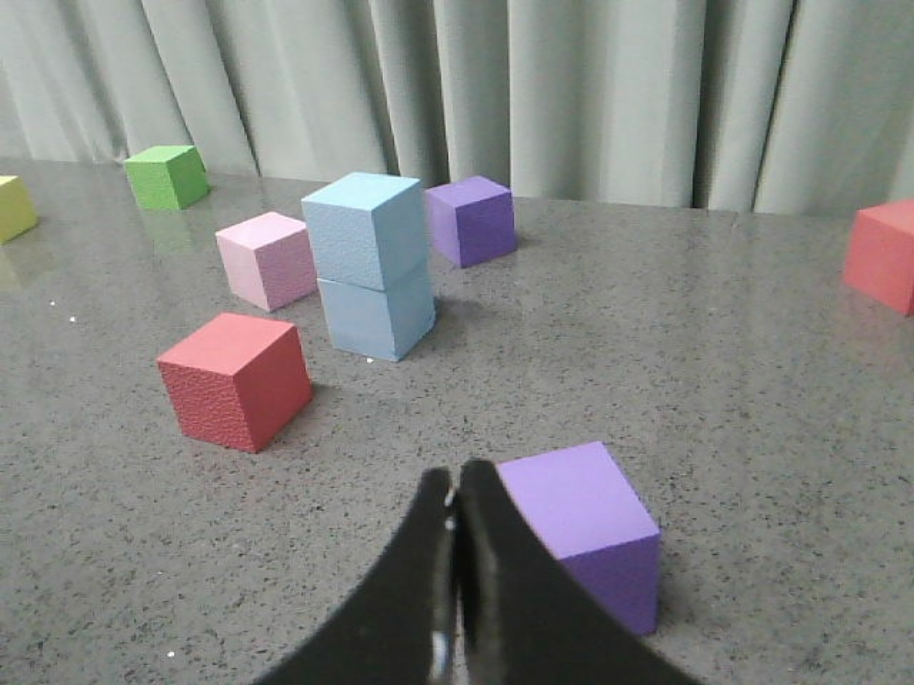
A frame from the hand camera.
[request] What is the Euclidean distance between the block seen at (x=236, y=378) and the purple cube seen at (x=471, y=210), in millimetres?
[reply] About 285 millimetres, straight-line.
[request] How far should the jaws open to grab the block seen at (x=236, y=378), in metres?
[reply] That'd be about 0.084 metres.
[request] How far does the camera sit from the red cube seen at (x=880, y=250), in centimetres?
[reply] Approximately 51.5 centimetres.
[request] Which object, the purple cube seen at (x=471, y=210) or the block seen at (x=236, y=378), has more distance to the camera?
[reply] It would be the purple cube.
